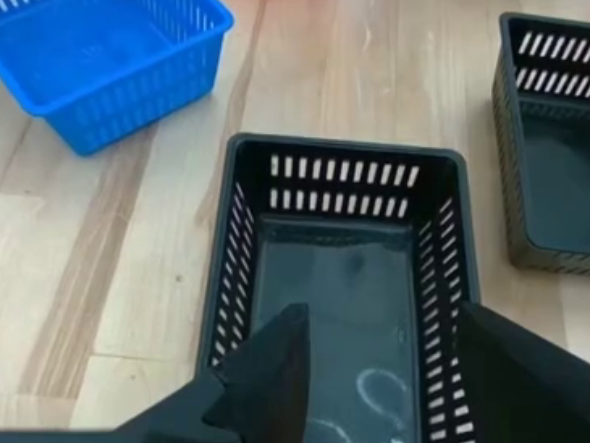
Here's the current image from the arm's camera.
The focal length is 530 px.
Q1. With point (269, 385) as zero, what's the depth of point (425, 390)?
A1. by 168mm

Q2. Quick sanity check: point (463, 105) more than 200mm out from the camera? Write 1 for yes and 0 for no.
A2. 1

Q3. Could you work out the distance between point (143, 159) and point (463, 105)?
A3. It's about 198mm.

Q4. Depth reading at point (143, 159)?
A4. Approximately 299mm.

